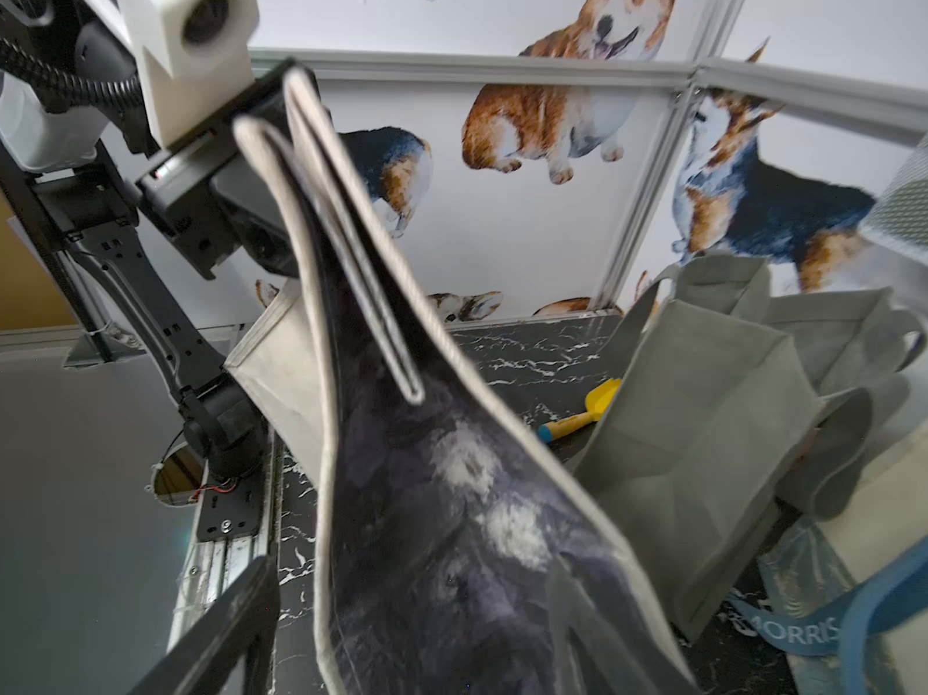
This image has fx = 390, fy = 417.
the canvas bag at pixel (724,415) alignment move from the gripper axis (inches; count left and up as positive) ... -11, -5
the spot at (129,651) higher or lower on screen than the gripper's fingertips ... lower
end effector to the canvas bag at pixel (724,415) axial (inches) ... 9
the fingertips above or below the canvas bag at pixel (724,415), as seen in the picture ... below
